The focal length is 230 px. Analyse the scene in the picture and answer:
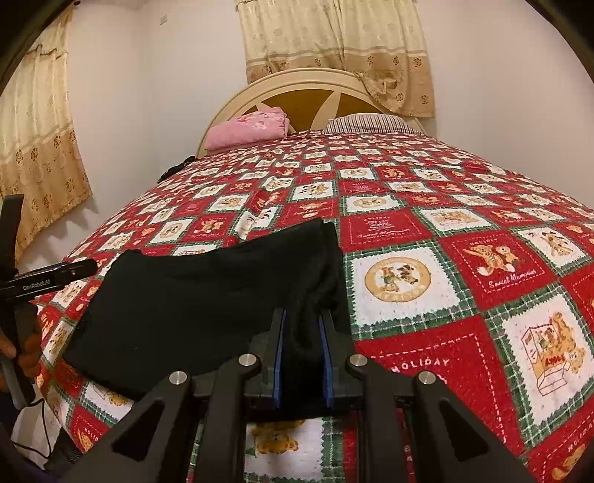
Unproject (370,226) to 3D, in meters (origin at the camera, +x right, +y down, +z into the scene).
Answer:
(0.079, -0.032, 0.244)

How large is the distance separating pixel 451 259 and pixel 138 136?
7.800 ft

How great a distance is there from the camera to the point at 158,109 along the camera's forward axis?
154.7 centimetres

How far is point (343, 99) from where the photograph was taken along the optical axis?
1409 millimetres

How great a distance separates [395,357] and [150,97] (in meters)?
2.604

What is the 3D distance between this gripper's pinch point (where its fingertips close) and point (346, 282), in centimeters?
5.8

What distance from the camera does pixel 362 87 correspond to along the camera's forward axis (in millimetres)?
1323

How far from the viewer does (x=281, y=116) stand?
138.5 centimetres

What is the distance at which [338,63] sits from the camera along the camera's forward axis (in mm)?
1290

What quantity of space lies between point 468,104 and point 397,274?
2118 mm

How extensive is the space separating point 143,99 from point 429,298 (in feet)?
8.517

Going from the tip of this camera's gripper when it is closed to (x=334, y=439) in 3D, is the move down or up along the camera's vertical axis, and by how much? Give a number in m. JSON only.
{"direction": "down", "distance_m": 0.054}

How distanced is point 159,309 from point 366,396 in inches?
6.64

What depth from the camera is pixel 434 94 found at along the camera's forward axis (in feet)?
4.050

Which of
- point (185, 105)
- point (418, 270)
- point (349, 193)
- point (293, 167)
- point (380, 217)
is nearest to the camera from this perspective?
point (418, 270)

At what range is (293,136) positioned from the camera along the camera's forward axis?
139.7cm

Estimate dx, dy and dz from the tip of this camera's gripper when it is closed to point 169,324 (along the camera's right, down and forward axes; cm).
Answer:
(-9.9, 1.5, 1.8)

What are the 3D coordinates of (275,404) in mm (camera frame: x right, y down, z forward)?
(-8, 47, 61)

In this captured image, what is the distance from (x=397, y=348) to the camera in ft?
0.373

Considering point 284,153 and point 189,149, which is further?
point 189,149

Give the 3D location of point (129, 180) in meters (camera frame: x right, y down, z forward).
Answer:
(-1.462, -0.647, 1.479)

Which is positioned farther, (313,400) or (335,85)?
(335,85)

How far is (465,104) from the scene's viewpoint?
120.1 cm

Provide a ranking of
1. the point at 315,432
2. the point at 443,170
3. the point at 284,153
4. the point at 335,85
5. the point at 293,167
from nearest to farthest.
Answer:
the point at 315,432 < the point at 443,170 < the point at 293,167 < the point at 284,153 < the point at 335,85

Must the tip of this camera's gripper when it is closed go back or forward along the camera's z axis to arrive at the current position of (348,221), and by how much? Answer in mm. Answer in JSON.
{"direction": "forward", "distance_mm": 142}

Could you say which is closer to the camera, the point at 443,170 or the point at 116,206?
the point at 443,170

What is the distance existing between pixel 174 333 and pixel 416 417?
0.513ft
